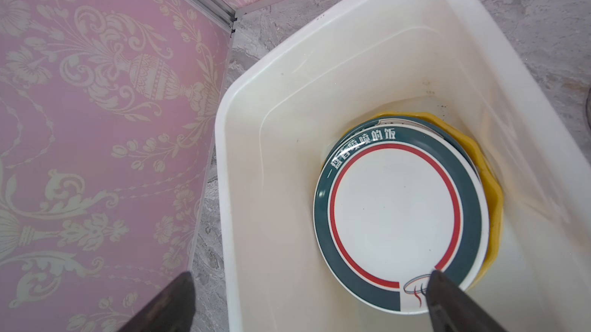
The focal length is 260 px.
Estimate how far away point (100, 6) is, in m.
0.433
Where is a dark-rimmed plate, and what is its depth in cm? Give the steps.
Position in the image: (395, 218)
Opposite edges: (323, 256), (479, 171)
Span in the image = √((479 - 323)² + (256 - 171)²) = 178 px
Physical span ≈ 18.3 cm
Depth = focal length · physical span / span in the image = 260 · 18.3 / 178 = 26.7 cm
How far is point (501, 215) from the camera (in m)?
0.232
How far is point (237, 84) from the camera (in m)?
0.251
